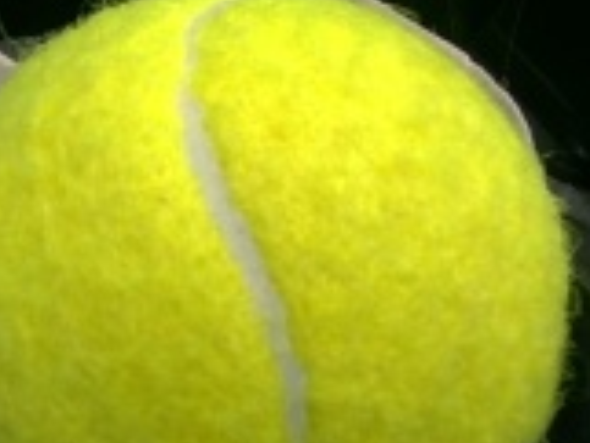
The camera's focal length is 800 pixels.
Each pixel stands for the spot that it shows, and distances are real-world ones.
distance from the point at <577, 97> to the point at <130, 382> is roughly 64 in
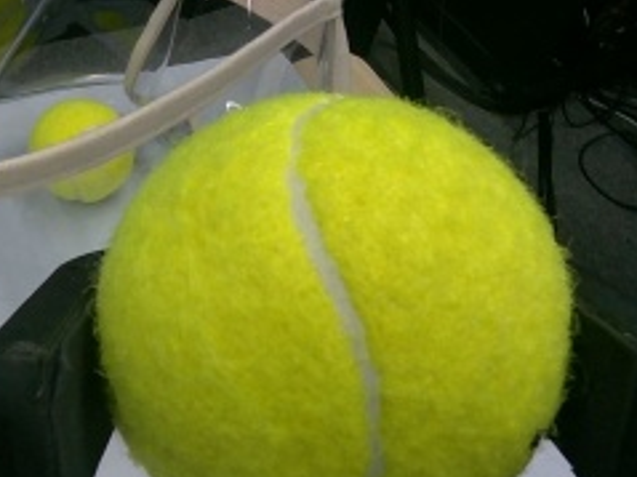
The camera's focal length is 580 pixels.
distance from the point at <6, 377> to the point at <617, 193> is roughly 67 in
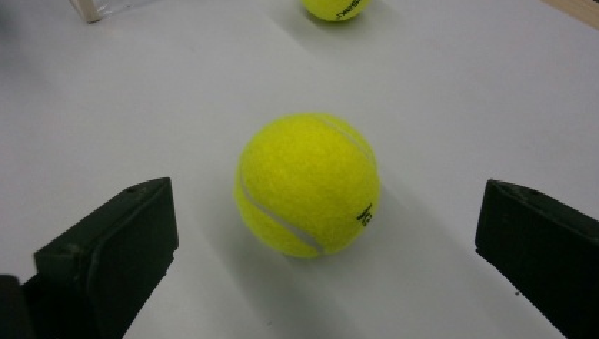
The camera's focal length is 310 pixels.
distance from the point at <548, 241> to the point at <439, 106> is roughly 7 in
